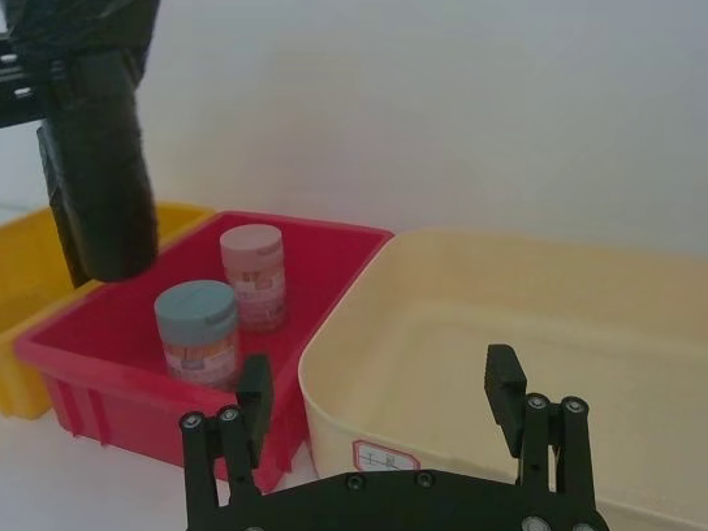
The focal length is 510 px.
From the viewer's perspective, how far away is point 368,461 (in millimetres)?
235

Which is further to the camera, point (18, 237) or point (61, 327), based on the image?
point (18, 237)

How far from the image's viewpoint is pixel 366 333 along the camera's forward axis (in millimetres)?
376

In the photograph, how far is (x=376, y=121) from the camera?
48.4cm

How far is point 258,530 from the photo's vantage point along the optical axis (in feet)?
0.342

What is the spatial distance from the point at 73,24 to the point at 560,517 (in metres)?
0.235

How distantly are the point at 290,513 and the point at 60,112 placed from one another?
0.192m

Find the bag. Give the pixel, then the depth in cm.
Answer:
(96, 164), 23.6 cm

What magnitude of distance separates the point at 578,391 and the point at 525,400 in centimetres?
24.7

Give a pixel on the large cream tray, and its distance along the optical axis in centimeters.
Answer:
(569,348), 40.5 centimeters

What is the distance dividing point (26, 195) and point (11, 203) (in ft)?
0.108

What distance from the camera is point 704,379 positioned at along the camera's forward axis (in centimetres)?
37.1

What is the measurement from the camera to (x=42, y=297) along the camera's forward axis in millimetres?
478

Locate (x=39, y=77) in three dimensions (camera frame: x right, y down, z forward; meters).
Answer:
(-0.126, -0.076, 0.204)

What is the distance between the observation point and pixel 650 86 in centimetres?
39.0

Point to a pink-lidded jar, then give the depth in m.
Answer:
(251, 275), 0.398 m

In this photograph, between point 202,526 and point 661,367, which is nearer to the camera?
point 202,526

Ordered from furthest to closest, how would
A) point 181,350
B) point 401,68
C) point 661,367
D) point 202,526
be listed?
1. point 401,68
2. point 661,367
3. point 181,350
4. point 202,526

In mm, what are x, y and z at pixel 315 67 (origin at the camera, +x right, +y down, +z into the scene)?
(-36, -189, 483)

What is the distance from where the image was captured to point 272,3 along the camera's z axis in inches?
18.68
